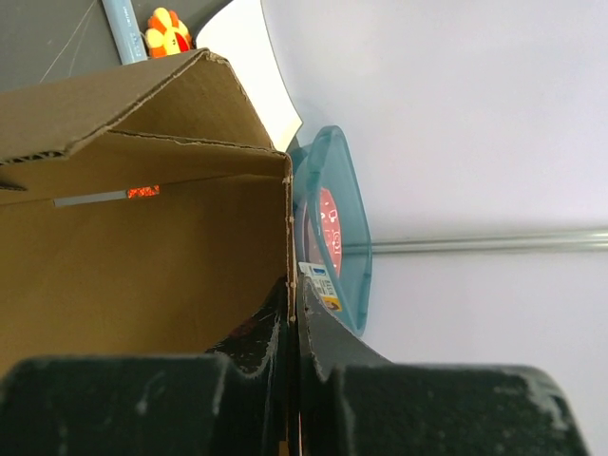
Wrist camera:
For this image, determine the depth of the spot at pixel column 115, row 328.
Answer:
171 millimetres.
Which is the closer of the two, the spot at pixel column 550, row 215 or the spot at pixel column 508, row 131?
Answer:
The spot at pixel column 508, row 131.
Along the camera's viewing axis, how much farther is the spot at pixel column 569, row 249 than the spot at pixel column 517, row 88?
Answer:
162 millimetres.
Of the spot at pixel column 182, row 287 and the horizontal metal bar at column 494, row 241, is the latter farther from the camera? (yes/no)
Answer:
Yes.
